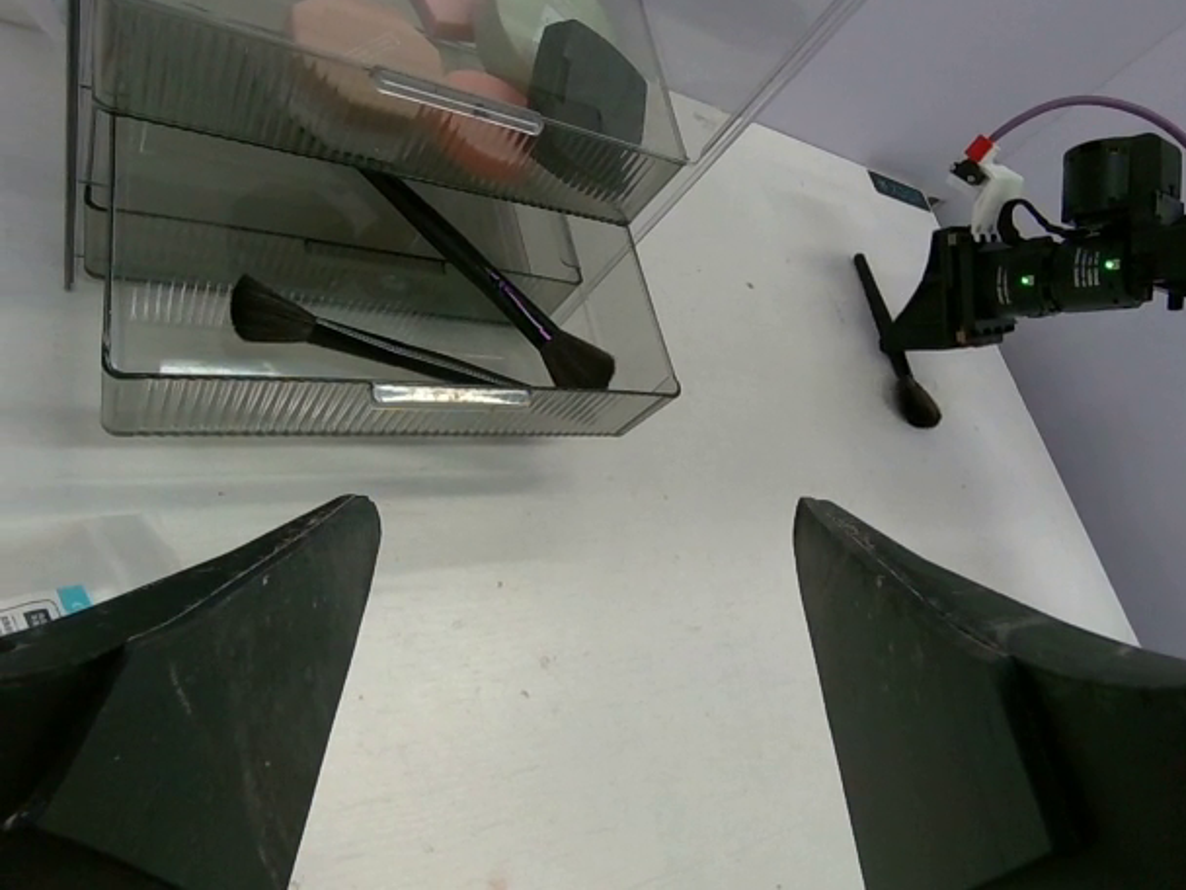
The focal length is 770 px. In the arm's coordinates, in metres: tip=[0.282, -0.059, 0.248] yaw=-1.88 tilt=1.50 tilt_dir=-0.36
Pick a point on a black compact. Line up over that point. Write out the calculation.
Black compact: pixel (586, 75)
Where the gripper would land: (293, 741)
Gap right in the picture ≈ 0.029 m
Gap up in the picture ≈ 0.267 m
Picture right, in the arm's axes = (cos(yaw), sin(yaw)) = (cos(-1.88), sin(-1.88)) = (-0.304, -0.953)
Picture up, in the arm's axes = (-sin(yaw), cos(yaw)) = (0.953, -0.304)
Move = gap right × picture right + gap up × picture up = 0.029 × (-0.304, -0.953) + 0.267 × (0.953, -0.304) = (0.246, -0.109) m
New position = tip + move = (0.282, -0.059) + (0.246, -0.109) = (0.528, -0.168) m
Length of the move = √(0.246² + (-0.109)²) = 0.269 m
Lined up to begin with (within 0.02 m)? 0.269 ≥ 0.02, so no
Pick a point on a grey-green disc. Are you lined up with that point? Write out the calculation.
Grey-green disc: pixel (537, 2)
Where the gripper would land: (293, 741)
Gap right in the picture ≈ 0.002 m
Gap up in the picture ≈ 0.308 m
Picture right, in the arm's axes = (cos(yaw), sin(yaw)) = (cos(-1.88), sin(-1.88)) = (-0.304, -0.953)
Picture up, in the arm's axes = (-sin(yaw), cos(yaw)) = (0.953, -0.304)
Move = gap right × picture right + gap up × picture up = 0.002 × (-0.304, -0.953) + 0.308 × (0.953, -0.304) = (0.293, -0.096) m
New position = tip + move = (0.282, -0.059) + (0.293, -0.096) = (0.575, -0.155) m
Length of the move = √(0.293² + (-0.096)²) = 0.308 m
Lined up (within 0.02 m)? 0.308 ≥ 0.02, so no
